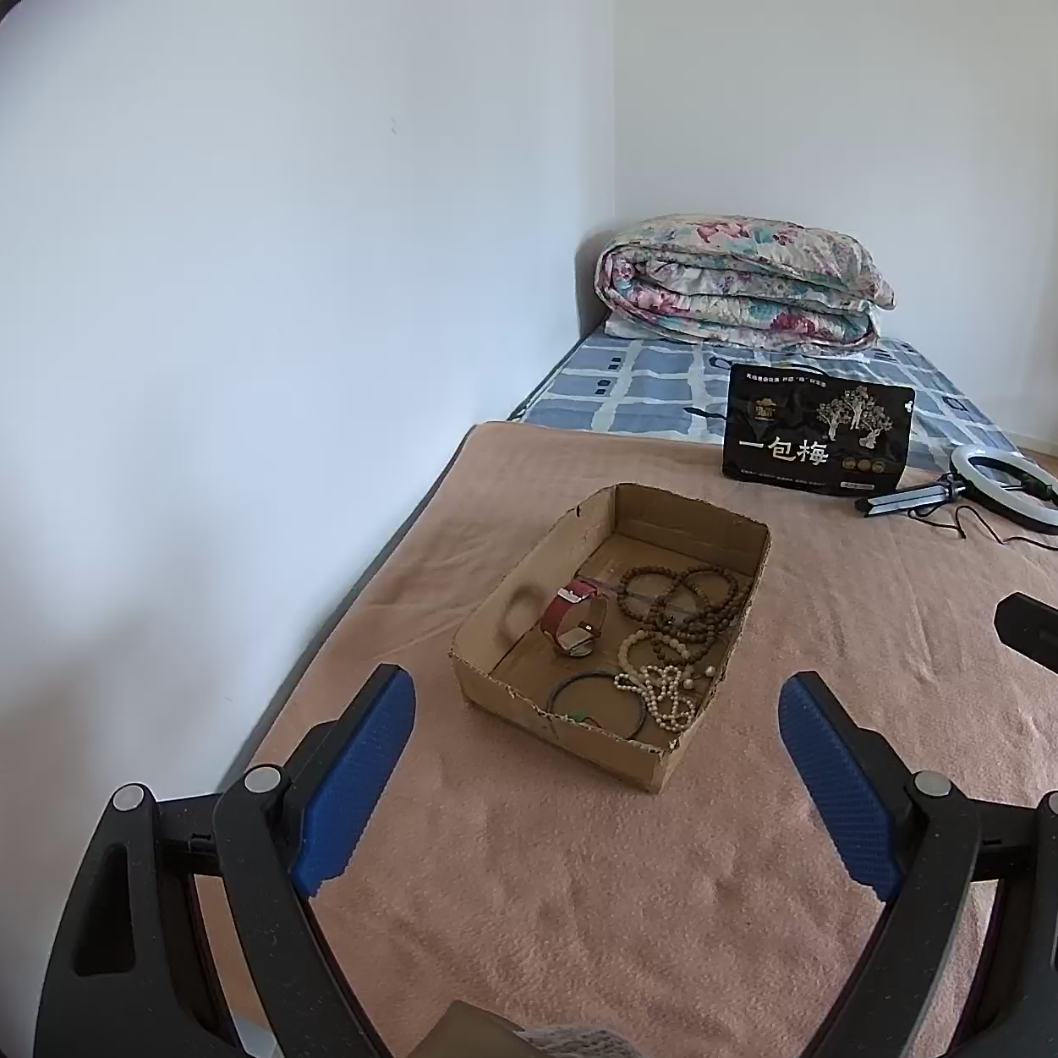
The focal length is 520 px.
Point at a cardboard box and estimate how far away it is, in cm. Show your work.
Position in the image: (507, 666)
Endpoints: (518, 565), (725, 667)
Size in pixels = sqrt((725 - 518)**2 + (667 - 565)**2) = 231 px
Physical size ~ 18.6 cm
Depth = focal length * physical size / size in pixels = 520 * 18.6 / 231 = 41.9 cm
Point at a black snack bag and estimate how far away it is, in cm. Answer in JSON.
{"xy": [808, 429], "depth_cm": 58.3}
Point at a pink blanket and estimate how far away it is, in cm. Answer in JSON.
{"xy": [699, 918], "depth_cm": 24.3}
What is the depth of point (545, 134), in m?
0.770
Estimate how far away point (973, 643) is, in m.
0.399
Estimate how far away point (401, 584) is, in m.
0.479
